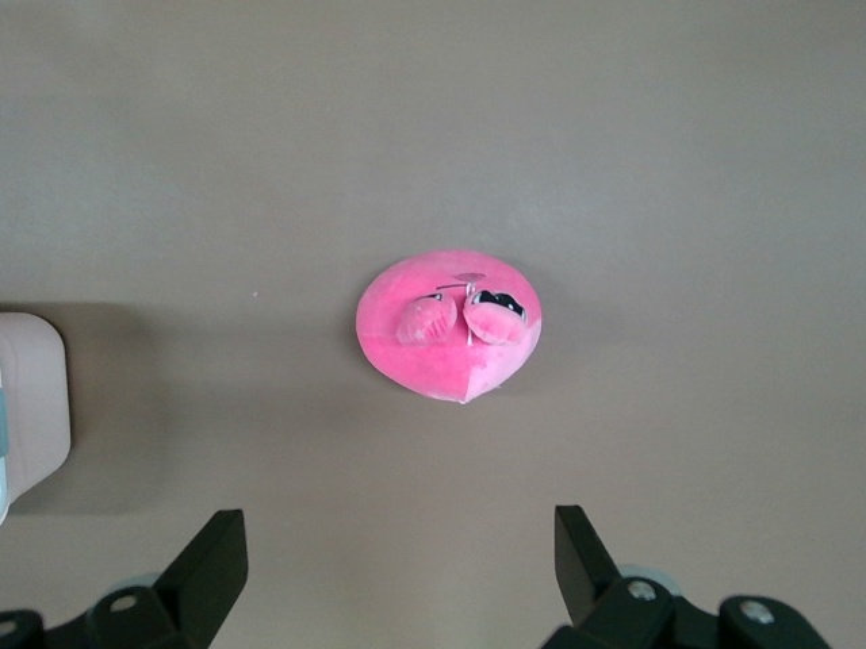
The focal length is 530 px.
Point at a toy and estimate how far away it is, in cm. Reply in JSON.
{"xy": [449, 318], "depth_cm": 44.2}
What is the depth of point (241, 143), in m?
0.590
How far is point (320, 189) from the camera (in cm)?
59.8
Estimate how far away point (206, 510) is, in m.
0.648
